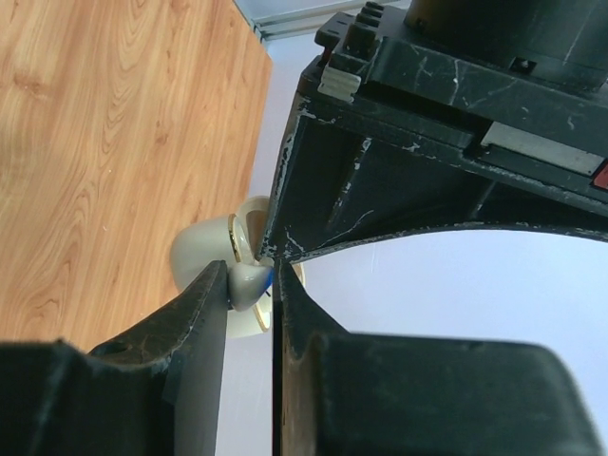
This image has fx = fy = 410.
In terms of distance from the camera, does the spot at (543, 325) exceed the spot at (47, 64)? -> Yep
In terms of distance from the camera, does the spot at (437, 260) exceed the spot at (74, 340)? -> Yep
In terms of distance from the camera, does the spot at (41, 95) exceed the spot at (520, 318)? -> Nope
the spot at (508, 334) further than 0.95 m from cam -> Nope
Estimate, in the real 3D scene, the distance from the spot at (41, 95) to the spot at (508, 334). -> 0.602 m
